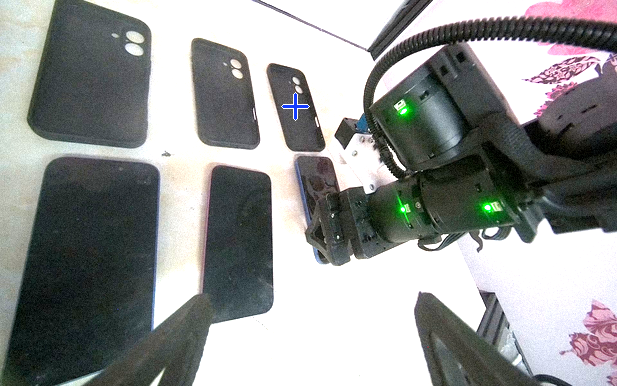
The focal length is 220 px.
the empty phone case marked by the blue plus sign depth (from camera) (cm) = 36.3
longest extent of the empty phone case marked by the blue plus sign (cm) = 15.5
